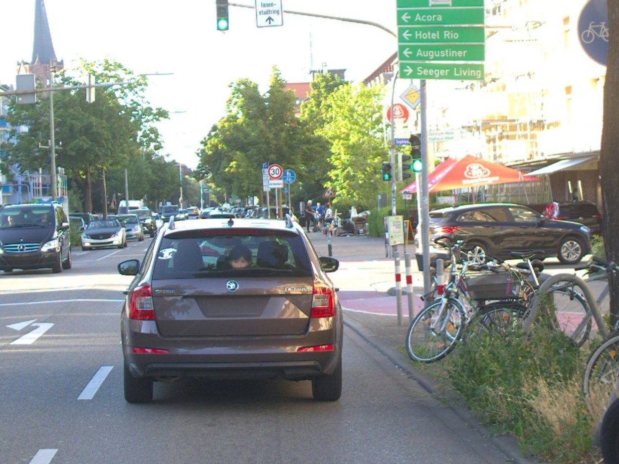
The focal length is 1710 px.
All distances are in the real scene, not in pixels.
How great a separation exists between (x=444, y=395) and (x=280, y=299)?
2478mm

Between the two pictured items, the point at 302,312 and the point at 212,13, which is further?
the point at 212,13

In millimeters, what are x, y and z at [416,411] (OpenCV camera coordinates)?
(819, 1361, 13088)

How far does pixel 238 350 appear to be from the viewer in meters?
12.2

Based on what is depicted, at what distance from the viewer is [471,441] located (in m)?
11.4

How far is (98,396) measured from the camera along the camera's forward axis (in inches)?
555

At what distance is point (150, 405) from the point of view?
505 inches

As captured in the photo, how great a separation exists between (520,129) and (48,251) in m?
35.2

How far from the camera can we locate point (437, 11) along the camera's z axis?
19152mm

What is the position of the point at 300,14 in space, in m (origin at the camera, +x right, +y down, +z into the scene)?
(-0.19, -4.56, 36.09)

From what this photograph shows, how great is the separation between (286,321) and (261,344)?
28cm

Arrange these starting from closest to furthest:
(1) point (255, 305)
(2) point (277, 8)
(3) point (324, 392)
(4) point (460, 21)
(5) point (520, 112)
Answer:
(1) point (255, 305), (3) point (324, 392), (4) point (460, 21), (2) point (277, 8), (5) point (520, 112)

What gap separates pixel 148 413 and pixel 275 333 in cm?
136

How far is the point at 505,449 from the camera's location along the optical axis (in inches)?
431

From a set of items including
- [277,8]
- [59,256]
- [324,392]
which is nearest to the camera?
[324,392]

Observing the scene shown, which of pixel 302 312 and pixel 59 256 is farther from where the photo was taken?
pixel 59 256

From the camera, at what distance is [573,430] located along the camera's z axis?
34.0 feet

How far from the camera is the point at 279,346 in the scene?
12.3m

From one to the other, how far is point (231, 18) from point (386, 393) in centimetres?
2283

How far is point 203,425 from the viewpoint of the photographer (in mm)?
12143

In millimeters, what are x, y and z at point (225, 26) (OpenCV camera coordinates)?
(-1802, -4375, 36495)

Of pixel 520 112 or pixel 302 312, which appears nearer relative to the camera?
pixel 302 312

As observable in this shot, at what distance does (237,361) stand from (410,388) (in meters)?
2.89
